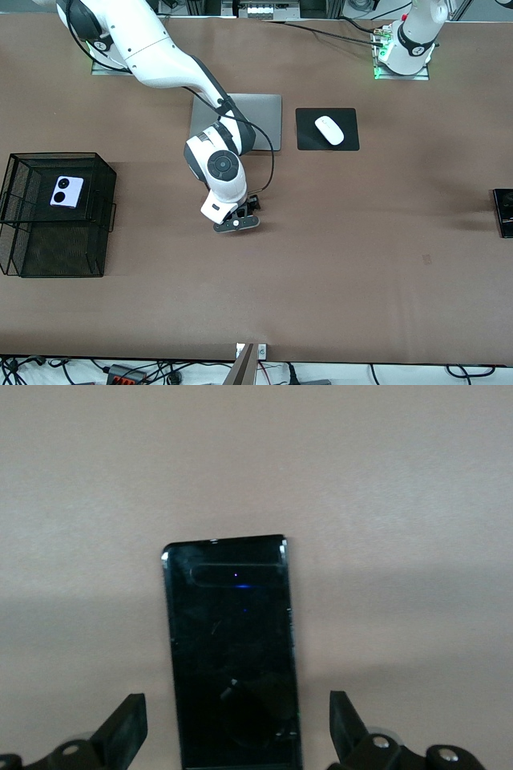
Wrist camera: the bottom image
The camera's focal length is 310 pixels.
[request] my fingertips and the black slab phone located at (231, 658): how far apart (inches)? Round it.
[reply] About 1 inch.
